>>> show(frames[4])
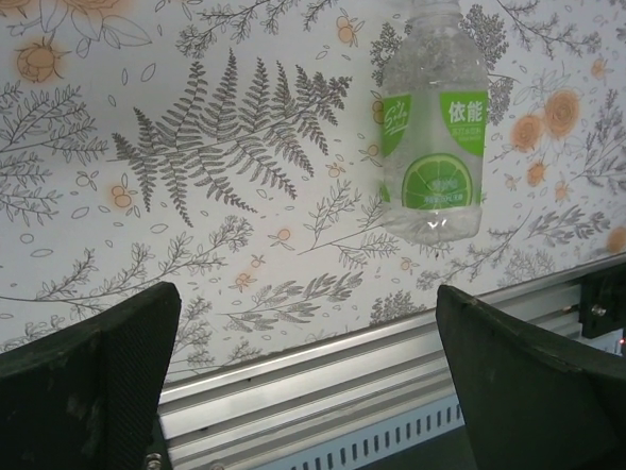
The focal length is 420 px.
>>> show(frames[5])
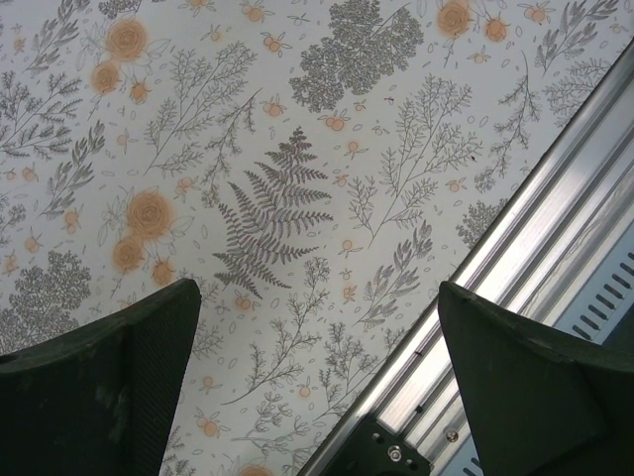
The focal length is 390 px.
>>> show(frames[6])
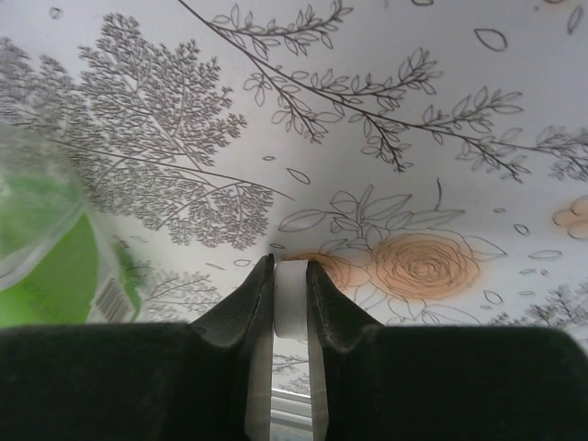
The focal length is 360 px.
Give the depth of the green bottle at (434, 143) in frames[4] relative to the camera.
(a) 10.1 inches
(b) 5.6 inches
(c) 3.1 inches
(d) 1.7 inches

(a) 10.1 inches

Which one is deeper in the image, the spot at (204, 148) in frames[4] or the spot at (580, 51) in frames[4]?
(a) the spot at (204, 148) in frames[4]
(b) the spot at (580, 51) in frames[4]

(b) the spot at (580, 51) in frames[4]

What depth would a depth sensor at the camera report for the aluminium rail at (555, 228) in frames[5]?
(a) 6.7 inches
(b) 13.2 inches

(b) 13.2 inches

